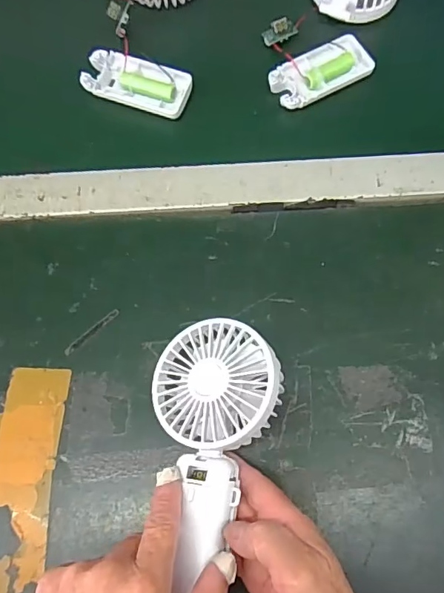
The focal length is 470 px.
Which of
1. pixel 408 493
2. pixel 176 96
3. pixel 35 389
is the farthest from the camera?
pixel 176 96

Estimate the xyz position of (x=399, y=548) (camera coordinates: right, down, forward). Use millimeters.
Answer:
(125, 178, 304)

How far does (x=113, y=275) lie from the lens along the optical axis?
1.304 feet

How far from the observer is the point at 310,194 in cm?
40.5

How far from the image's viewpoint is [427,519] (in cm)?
30.9

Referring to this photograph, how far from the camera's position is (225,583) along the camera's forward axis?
0.832ft

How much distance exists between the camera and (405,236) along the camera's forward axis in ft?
1.297

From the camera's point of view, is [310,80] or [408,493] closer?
[408,493]

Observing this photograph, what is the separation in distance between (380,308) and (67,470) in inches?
10.67

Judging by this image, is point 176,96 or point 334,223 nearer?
point 334,223

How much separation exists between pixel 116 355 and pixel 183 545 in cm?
15.6

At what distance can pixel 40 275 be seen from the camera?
1.312 feet

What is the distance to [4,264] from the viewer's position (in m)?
0.406

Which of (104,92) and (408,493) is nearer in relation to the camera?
(408,493)

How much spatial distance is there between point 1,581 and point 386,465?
11.03 inches

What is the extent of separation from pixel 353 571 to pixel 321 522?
0.038 meters

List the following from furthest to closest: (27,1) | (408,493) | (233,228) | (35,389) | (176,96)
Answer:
1. (27,1)
2. (176,96)
3. (233,228)
4. (35,389)
5. (408,493)

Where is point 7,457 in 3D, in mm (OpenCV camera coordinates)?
(-155, 119, 350)

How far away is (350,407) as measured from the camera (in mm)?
344

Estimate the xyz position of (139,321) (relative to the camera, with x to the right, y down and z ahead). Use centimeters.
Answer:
(-6.4, 2.1, 38.2)

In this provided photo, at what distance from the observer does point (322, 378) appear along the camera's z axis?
35.4 cm

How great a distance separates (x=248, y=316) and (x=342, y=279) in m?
0.084

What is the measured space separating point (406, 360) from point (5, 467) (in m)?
0.312
